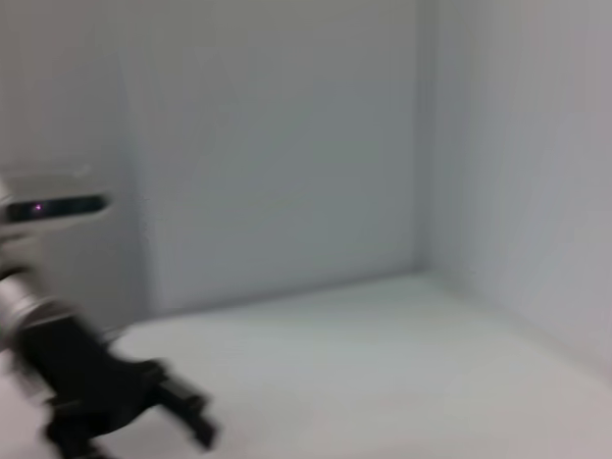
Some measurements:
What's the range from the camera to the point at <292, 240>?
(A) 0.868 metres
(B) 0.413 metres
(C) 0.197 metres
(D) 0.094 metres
A
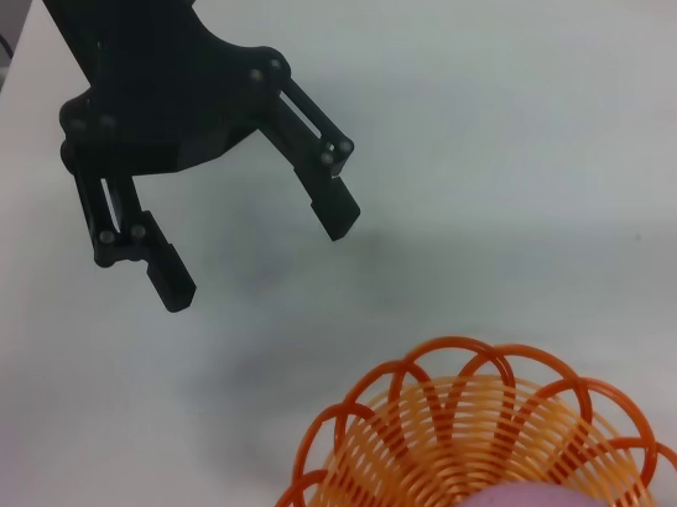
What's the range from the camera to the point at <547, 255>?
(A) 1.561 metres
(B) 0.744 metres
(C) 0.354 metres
C
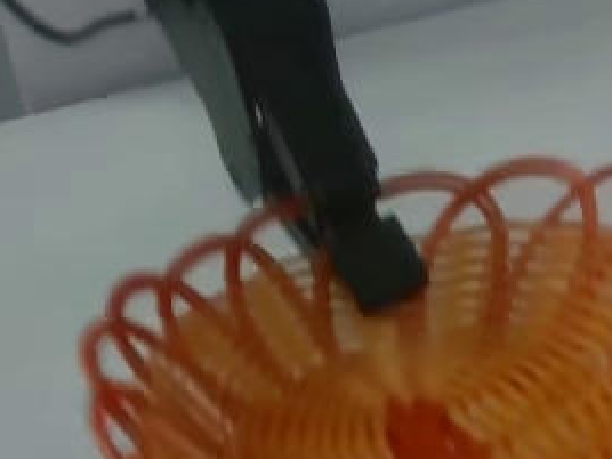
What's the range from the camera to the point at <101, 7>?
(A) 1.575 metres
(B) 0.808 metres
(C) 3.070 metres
B
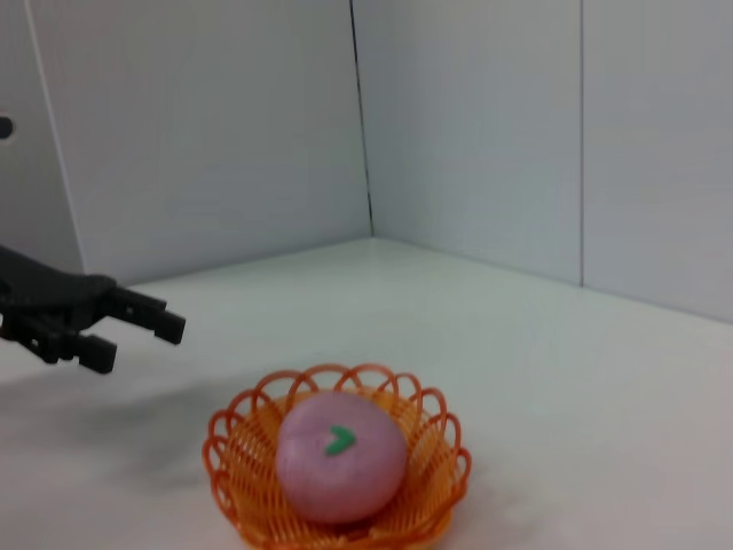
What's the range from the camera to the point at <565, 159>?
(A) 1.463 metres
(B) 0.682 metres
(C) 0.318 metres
B
